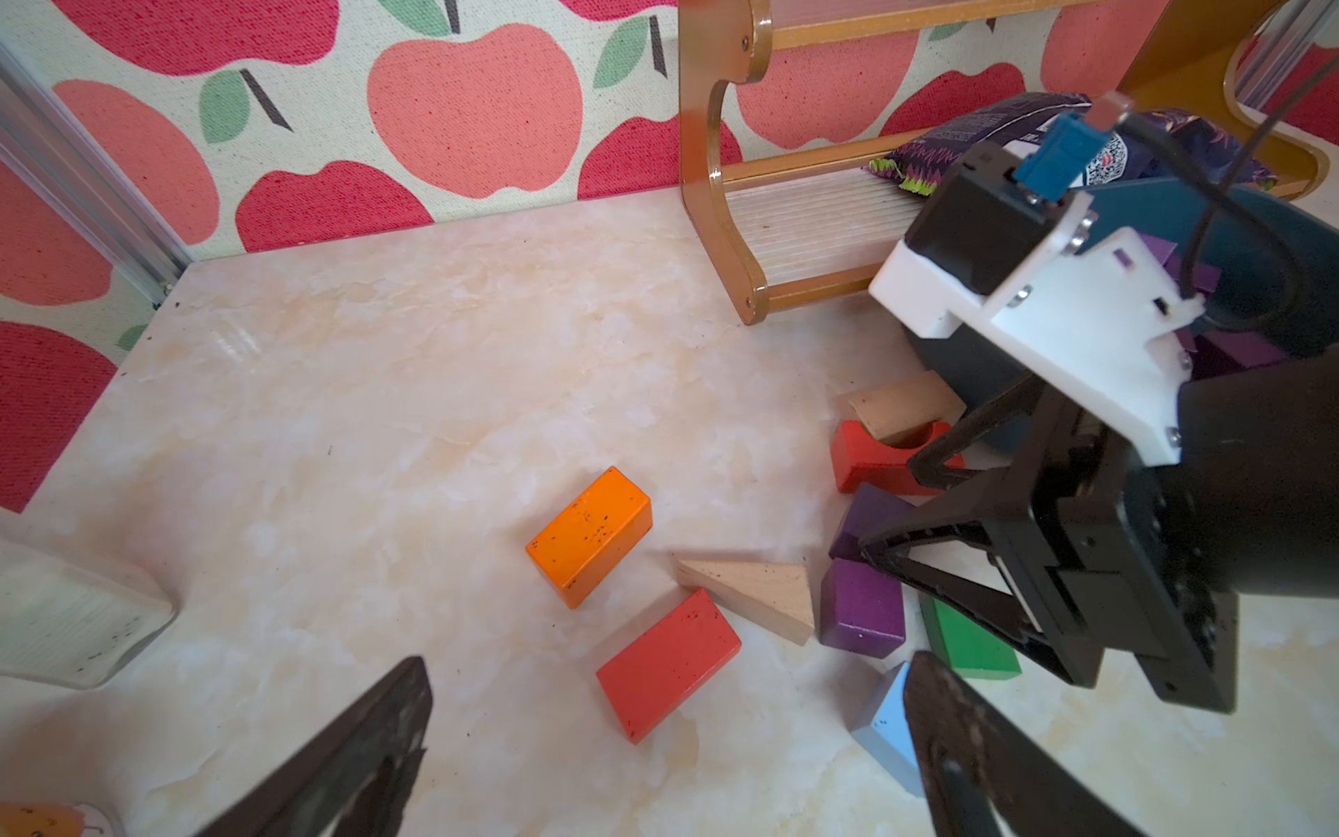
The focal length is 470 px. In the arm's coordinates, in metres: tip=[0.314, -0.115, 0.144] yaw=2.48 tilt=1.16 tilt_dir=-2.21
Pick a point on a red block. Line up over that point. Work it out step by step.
Red block: pixel (665, 662)
Spot straight below the gripper: (674, 749)
Offset right in the picture ≈ -0.003 m
Offset up in the picture ≈ 0.028 m
Picture right, in the arm's axes = (cos(yaw), sin(yaw)) = (cos(2.48), sin(2.48)) = (-0.789, 0.614)
Picture up, in the arm's axes = (-sin(yaw), cos(yaw)) = (-0.614, -0.789)
Move = offset right · picture right + offset up · picture up = -0.003 · (-0.789, 0.614) + 0.028 · (-0.614, -0.789) = (-0.015, -0.024) m
New position = tip + move = (0.314, -0.115) + (-0.015, -0.024) = (0.299, -0.139) m
Distance to move = √((-0.015)² + (-0.024)²) = 0.028 m
Lined up before the move (within 0.02 m)? 0.028 ≥ 0.02, so no
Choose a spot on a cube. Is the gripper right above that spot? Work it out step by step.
Cube: pixel (862, 608)
Spot straight below the gripper: (674, 749)
Offset right in the picture ≈ 0.082 m
Offset up in the picture ≈ 0.044 m
Picture right, in the arm's axes = (cos(yaw), sin(yaw)) = (cos(2.48), sin(2.48)) = (-0.789, 0.614)
Picture up, in the arm's axes = (-sin(yaw), cos(yaw)) = (-0.614, -0.789)
Move = offset right · picture right + offset up · picture up = 0.082 · (-0.789, 0.614) + 0.044 · (-0.614, -0.789) = (-0.092, 0.016) m
New position = tip + move = (0.314, -0.115) + (-0.092, 0.016) = (0.222, -0.099) m
Distance to move = √((-0.092)² + 0.016²) = 0.093 m
Lined up (within 0.02 m)? 0.093 ≥ 0.02, so no
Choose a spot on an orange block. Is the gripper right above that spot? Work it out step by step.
Orange block: pixel (591, 536)
Spot straight below the gripper: (674, 749)
Offset right in the picture ≈ -0.038 m
Offset up in the picture ≈ 0.078 m
Picture right, in the arm's axes = (cos(yaw), sin(yaw)) = (cos(2.48), sin(2.48)) = (-0.789, 0.614)
Picture up, in the arm's axes = (-sin(yaw), cos(yaw)) = (-0.614, -0.789)
Move = offset right · picture right + offset up · picture up = -0.038 · (-0.789, 0.614) + 0.078 · (-0.614, -0.789) = (-0.018, -0.085) m
New position = tip + move = (0.314, -0.115) + (-0.018, -0.085) = (0.296, -0.200) m
Distance to move = √((-0.018)² + (-0.085)²) = 0.087 m
Lined up (within 0.02 m)? 0.087 ≥ 0.02, so no
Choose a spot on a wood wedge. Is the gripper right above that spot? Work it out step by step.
Wood wedge: pixel (754, 599)
Spot straight below the gripper: (674, 749)
Offset right in the picture ≈ 0.038 m
Offset up in the picture ≈ 0.049 m
Picture right, in the arm's axes = (cos(yaw), sin(yaw)) = (cos(2.48), sin(2.48)) = (-0.789, 0.614)
Picture up, in the arm's axes = (-sin(yaw), cos(yaw)) = (-0.614, -0.789)
Move = offset right · picture right + offset up · picture up = 0.038 · (-0.789, 0.614) + 0.049 · (-0.614, -0.789) = (-0.060, -0.015) m
New position = tip + move = (0.314, -0.115) + (-0.060, -0.015) = (0.254, -0.130) m
Distance to move = √((-0.060)² + (-0.015)²) = 0.062 m
Lined up (within 0.02 m)? 0.062 ≥ 0.02, so no
